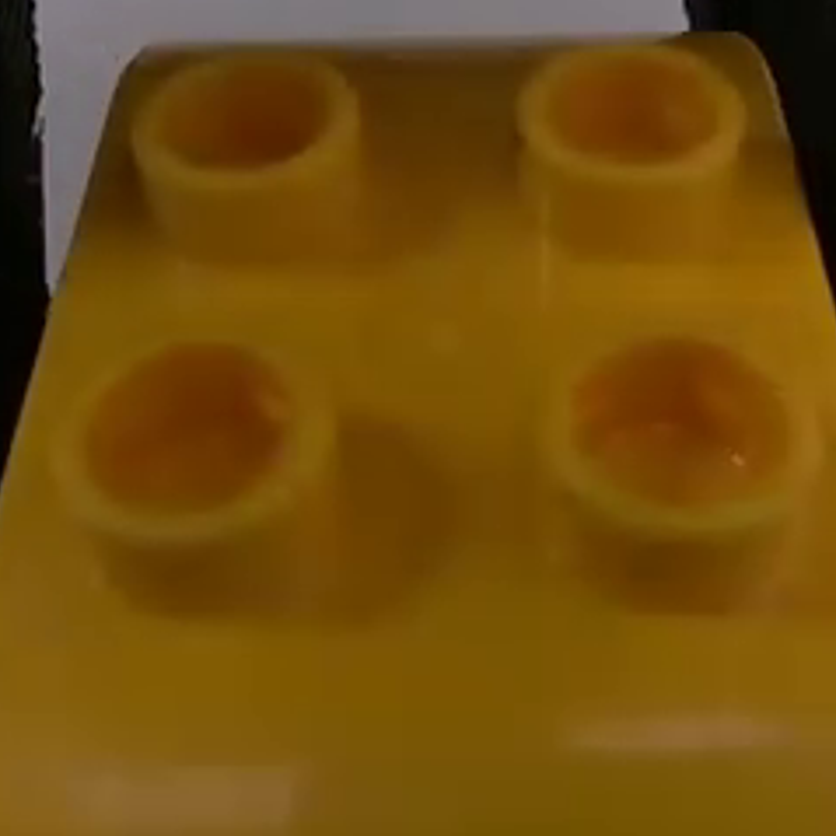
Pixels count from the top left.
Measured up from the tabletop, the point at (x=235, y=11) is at 0.0 cm.
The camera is 9.9 cm above the tabletop.
